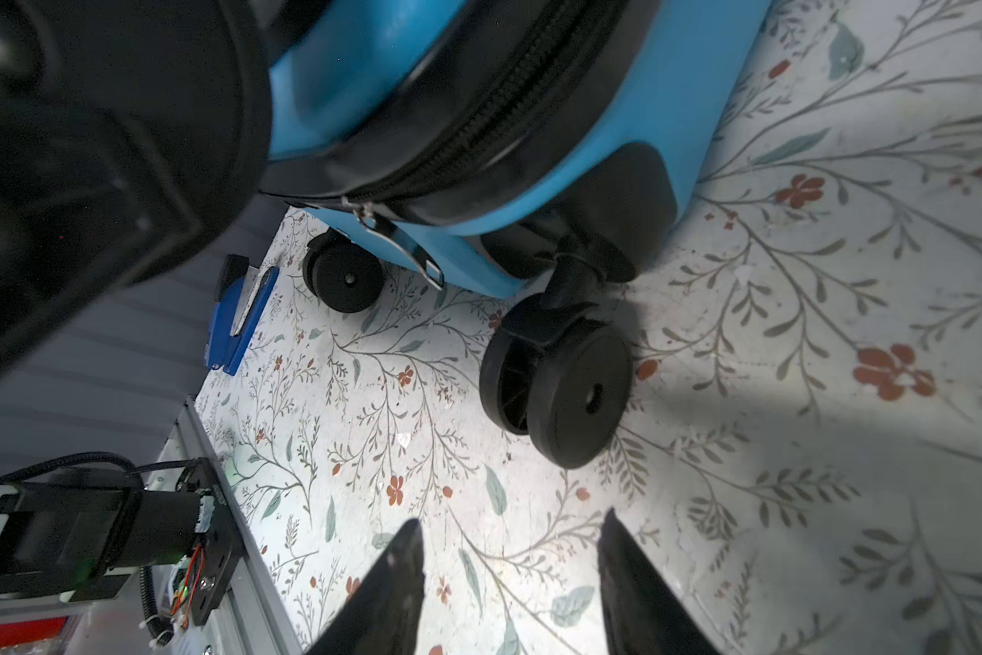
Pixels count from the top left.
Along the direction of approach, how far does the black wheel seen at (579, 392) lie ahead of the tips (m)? ~0.050 m
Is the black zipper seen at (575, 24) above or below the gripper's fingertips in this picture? above
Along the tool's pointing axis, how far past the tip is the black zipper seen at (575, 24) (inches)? ~1.6 in
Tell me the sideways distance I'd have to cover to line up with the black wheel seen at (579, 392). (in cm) 2.5 cm to the right
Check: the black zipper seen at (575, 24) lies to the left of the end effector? no
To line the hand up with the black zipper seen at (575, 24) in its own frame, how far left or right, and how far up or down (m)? 0.015 m to the right / 0.106 m up
